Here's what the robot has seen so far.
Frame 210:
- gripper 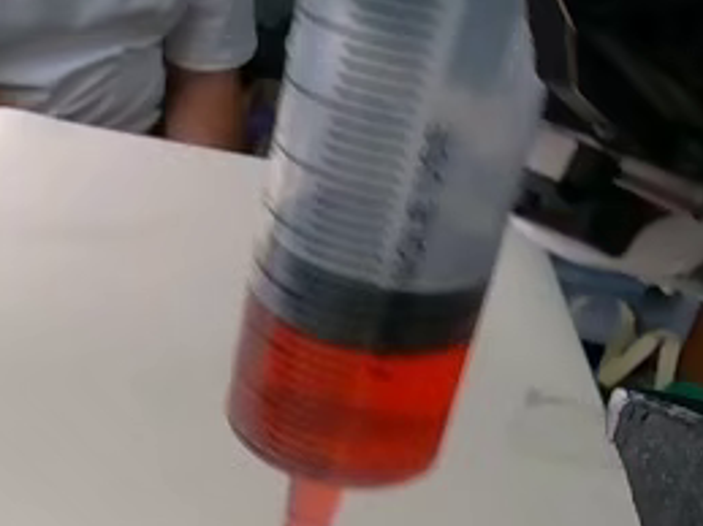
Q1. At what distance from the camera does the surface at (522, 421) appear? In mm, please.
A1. That's 512 mm.

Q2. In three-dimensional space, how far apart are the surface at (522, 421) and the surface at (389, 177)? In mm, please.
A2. The distance is about 365 mm.

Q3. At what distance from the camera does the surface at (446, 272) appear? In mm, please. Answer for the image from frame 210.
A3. Roughly 175 mm.

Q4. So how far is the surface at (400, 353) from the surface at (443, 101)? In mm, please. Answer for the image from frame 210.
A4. Somewhere around 43 mm.

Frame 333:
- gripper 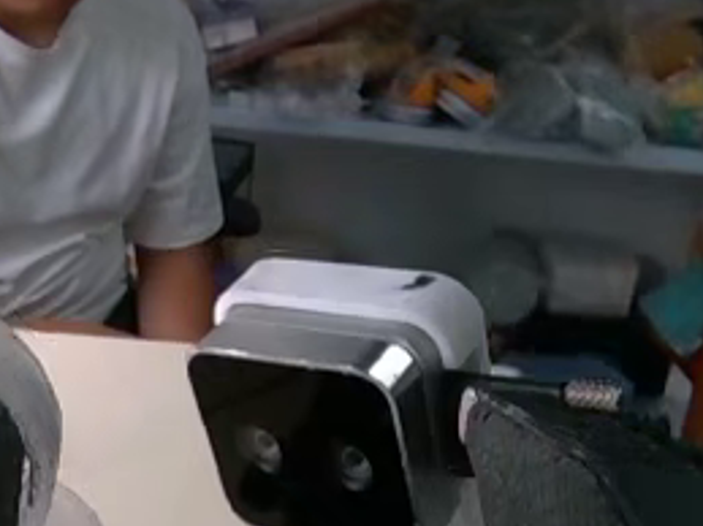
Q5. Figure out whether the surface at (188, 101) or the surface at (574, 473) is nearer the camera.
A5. The surface at (574, 473) is nearer the lens.

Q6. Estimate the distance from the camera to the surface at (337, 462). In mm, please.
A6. Roughly 180 mm from the viewpoint.

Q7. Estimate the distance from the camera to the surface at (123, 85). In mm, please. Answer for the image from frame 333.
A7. Approximately 1052 mm.

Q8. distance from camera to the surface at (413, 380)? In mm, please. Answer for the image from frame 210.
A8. Depth: 184 mm.

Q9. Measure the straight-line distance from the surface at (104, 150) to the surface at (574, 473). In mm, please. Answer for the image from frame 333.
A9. Close to 1022 mm.

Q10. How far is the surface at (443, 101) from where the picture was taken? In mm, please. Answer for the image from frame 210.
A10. Estimated at 161 mm.

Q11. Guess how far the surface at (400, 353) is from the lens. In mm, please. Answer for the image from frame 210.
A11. The camera is 180 mm from the surface at (400, 353).

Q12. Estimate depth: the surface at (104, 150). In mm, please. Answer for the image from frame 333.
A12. Estimated at 1063 mm.

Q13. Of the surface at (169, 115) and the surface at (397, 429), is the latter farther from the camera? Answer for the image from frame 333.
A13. No

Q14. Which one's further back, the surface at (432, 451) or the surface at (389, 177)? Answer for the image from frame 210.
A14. It's the surface at (432, 451).

